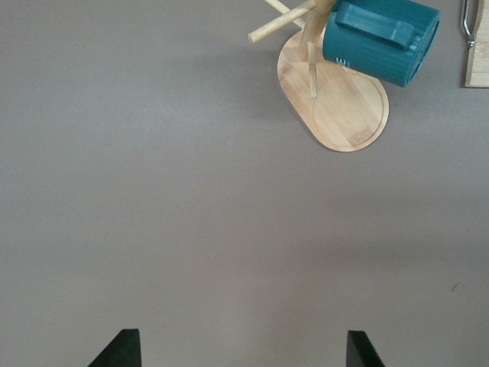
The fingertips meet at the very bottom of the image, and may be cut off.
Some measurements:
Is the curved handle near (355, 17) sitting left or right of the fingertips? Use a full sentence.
To grasp the curved handle near (355, 17), the jaws have to slide right.

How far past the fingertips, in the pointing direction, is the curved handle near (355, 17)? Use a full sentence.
The forward distance from the fingertips along the gripper's axis to the curved handle near (355, 17) is 187mm.

